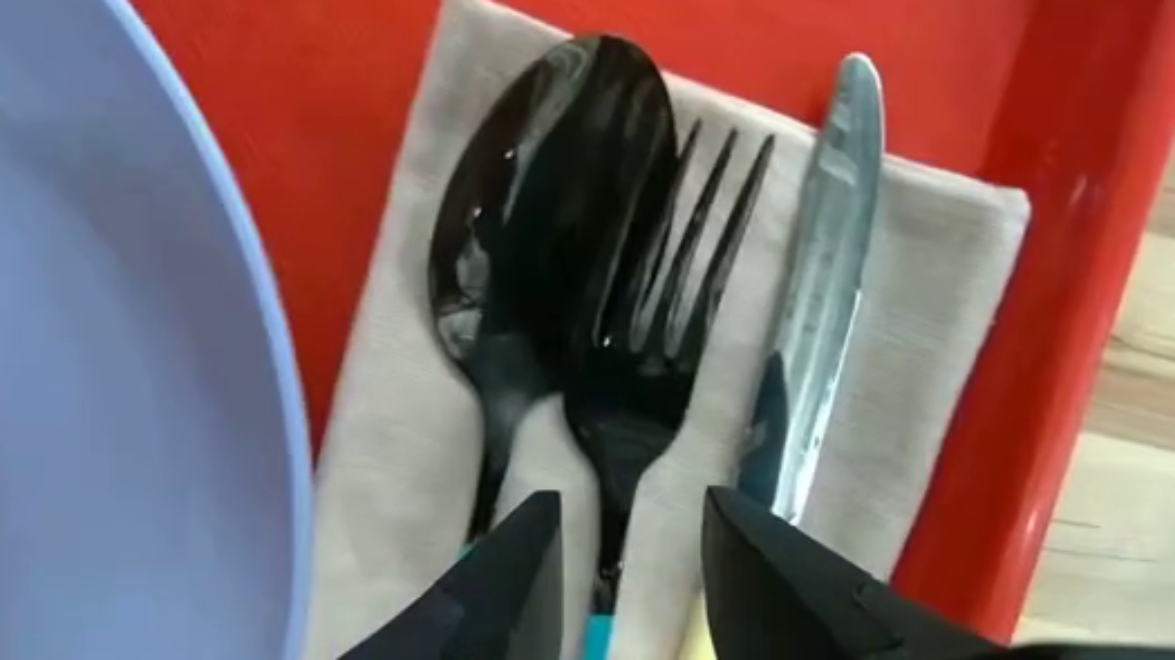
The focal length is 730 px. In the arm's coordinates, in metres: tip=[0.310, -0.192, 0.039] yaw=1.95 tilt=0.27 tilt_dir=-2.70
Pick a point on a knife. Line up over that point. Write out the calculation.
Knife: at (826, 253)
Where the gripper would land: (613, 471)
Error right in the image ≈ 0.040 m
Error up in the image ≈ 0.042 m
Image right, in the arm's axes = (cos(yaw), sin(yaw)) = (cos(1.95), sin(1.95)) = (-0.370, 0.929)
Image up, in the arm's axes = (-sin(yaw), cos(yaw)) = (-0.929, -0.370)
Move = error right · image right + error up · image up = 0.040 · (-0.370, 0.929) + 0.042 · (-0.929, -0.370) = (-0.054, 0.022) m
Target = tip + move = (0.310, -0.192) + (-0.054, 0.022) = (0.256, -0.170) m
Length of the move = √((-0.054)² + 0.022²) = 0.058 m
Lined up before the move (within 0.02 m)? 0.058 ≥ 0.02, so no
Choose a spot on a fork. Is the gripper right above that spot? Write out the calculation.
Fork: at (638, 356)
Where the gripper would land: (613, 471)
Error right in the image ≈ 0.004 m
Error up in the image ≈ 0.022 m
Image right, in the arm's axes = (cos(yaw), sin(yaw)) = (cos(1.95), sin(1.95)) = (-0.370, 0.929)
Image up, in the arm's axes = (-sin(yaw), cos(yaw)) = (-0.929, -0.370)
Move = error right · image right + error up · image up = 0.004 · (-0.370, 0.929) + 0.022 · (-0.929, -0.370) = (-0.022, -0.004) m
Target = tip + move = (0.310, -0.192) + (-0.022, -0.004) = (0.288, -0.196) m
Length of the move = √((-0.022)² + (-0.004)²) = 0.022 m
Lined up (within 0.02 m)? 0.022 ≥ 0.02, so no
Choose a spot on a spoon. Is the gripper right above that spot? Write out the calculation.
Spoon: at (574, 142)
Where the gripper would land: (613, 471)
Error right in the image ≈ -0.008 m
Error up in the image ≈ 0.060 m
Image right, in the arm's axes = (cos(yaw), sin(yaw)) = (cos(1.95), sin(1.95)) = (-0.370, 0.929)
Image up, in the arm's axes = (-sin(yaw), cos(yaw)) = (-0.929, -0.370)
Move = error right · image right + error up · image up = -0.008 · (-0.370, 0.929) + 0.060 · (-0.929, -0.370) = (-0.053, -0.030) m
Target = tip + move = (0.310, -0.192) + (-0.053, -0.030) = (0.257, -0.222) m
Length of the move = √((-0.053)² + (-0.030)²) = 0.061 m
Lined up (within 0.02 m)? 0.061 ≥ 0.02, so no
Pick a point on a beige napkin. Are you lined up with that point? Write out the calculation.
Beige napkin: at (403, 428)
Where the gripper would land: (613, 471)
Error right in the image ≈ -0.041 m
Error up in the image ≈ 0.008 m
Image right, in the arm's axes = (cos(yaw), sin(yaw)) = (cos(1.95), sin(1.95)) = (-0.370, 0.929)
Image up, in the arm's axes = (-sin(yaw), cos(yaw)) = (-0.929, -0.370)
Move = error right · image right + error up · image up = -0.041 · (-0.370, 0.929) + 0.008 · (-0.929, -0.370) = (0.008, -0.041) m
Target = tip + move = (0.310, -0.192) + (0.008, -0.041) = (0.318, -0.233) m
Length of the move = √(0.008² + (-0.041)²) = 0.042 m
Lined up (within 0.02 m)? 0.042 ≥ 0.02, so no
